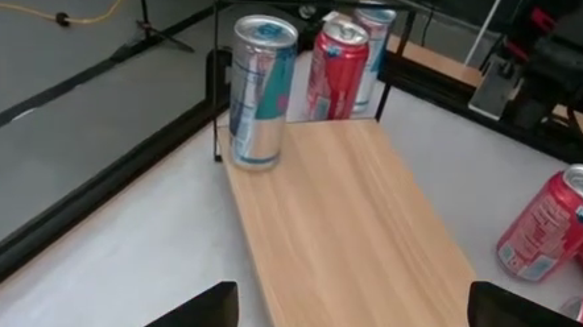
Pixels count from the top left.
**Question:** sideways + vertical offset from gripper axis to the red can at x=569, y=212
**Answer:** In the tool frame, pointing the fingers straight at the red can at x=569, y=212 calls for a shift of 22.1 centimeters to the right and 6.5 centimeters down.

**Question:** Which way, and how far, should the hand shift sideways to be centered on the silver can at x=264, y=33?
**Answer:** Laterally, the silver can at x=264, y=33 lies away from the gripper tips by 4.9 centimeters to the left.

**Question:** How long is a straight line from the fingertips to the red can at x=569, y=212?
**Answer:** Distance from the claw tips to the red can at x=569, y=212 is estimated at 35.3 centimeters.

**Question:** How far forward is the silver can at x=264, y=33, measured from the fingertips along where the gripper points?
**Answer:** The silver can at x=264, y=33 lies ahead of the gripper tips, along the gripper axis, by 27.9 centimeters.

